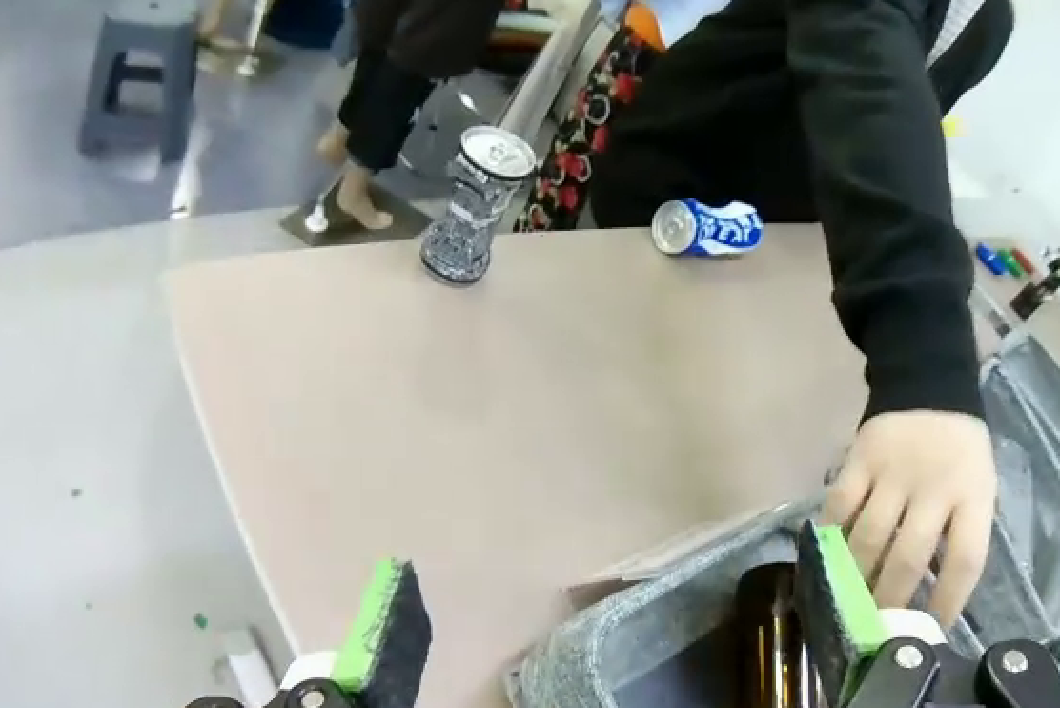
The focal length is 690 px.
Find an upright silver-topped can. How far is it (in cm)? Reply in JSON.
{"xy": [471, 207], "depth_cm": 45.8}
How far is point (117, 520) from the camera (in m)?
1.036
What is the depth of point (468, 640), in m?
0.335
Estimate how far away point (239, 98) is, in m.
1.976
